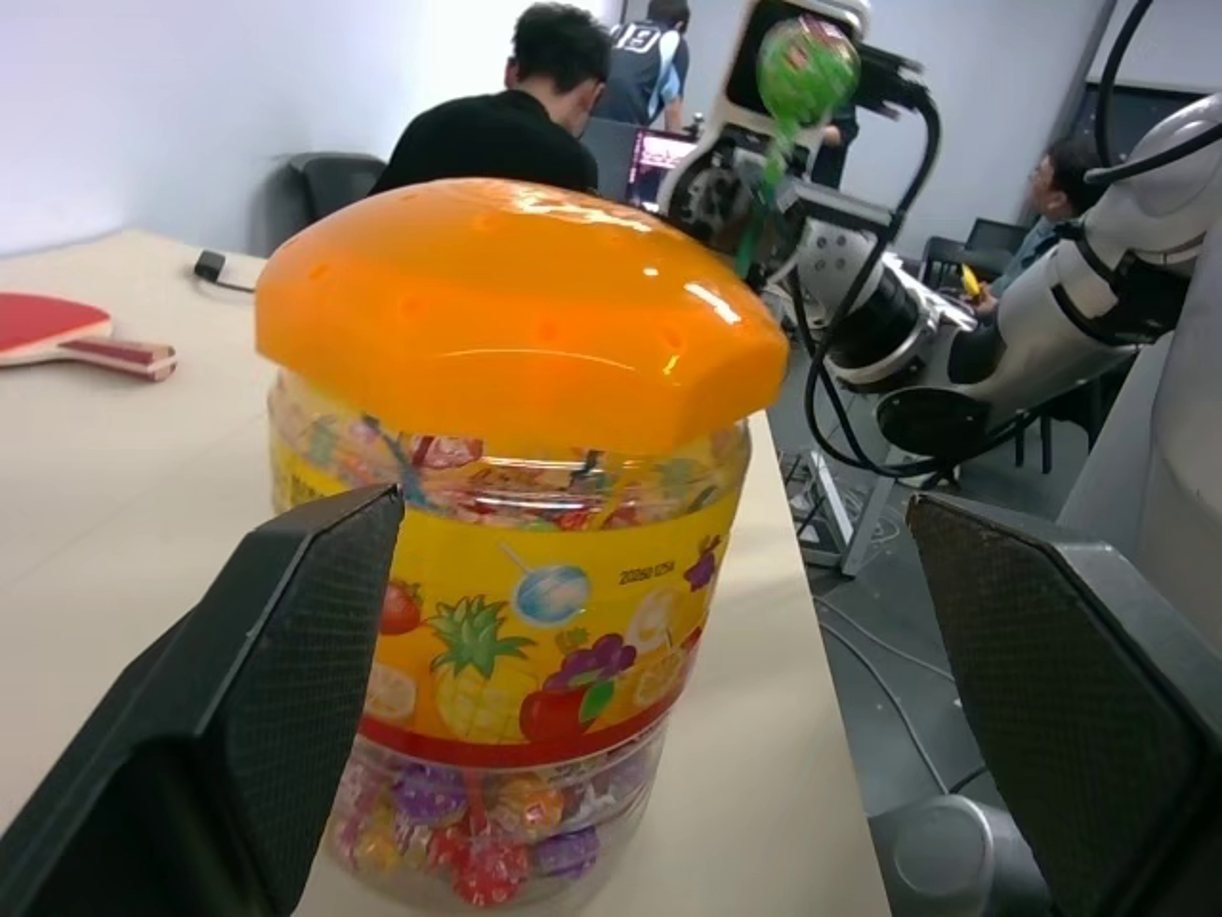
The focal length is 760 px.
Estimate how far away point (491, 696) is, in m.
0.179
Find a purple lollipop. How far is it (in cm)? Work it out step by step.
Position in the image: (566, 854)
Opposite edges: (532, 865), (597, 849)
Size in pixels = √((597 - 532)² + (865 - 849)²) = 67 px
True size ≈ 2.1 cm
Depth = focal length × true size / size in pixels = 760 × 2.1 / 67 = 23.8 cm
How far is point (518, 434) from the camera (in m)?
0.152
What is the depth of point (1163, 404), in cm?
30.3
